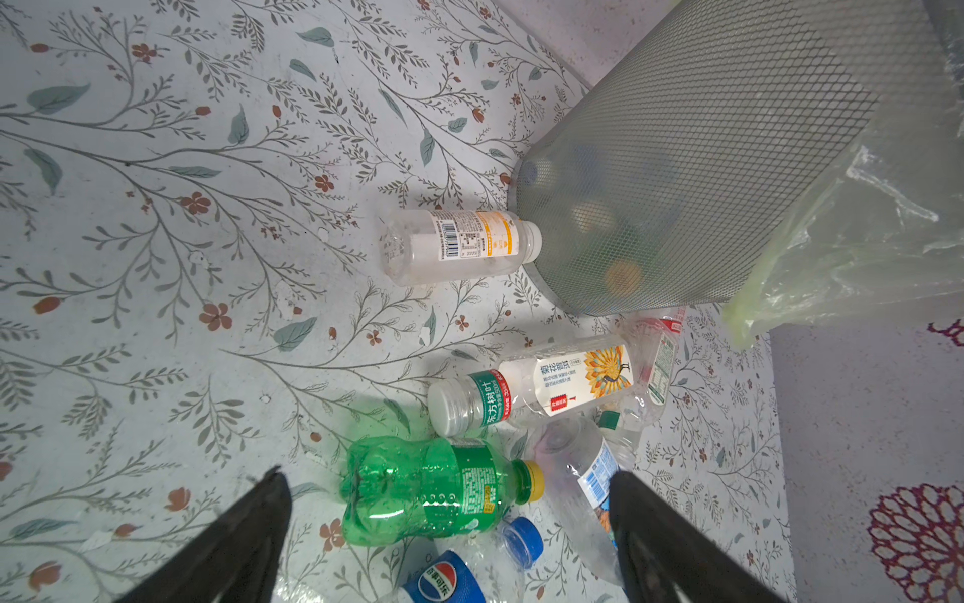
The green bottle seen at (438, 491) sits 22.2 cm from the camera.
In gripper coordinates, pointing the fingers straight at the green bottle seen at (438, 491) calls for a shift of 0.8 cm to the left and 11.8 cm down.
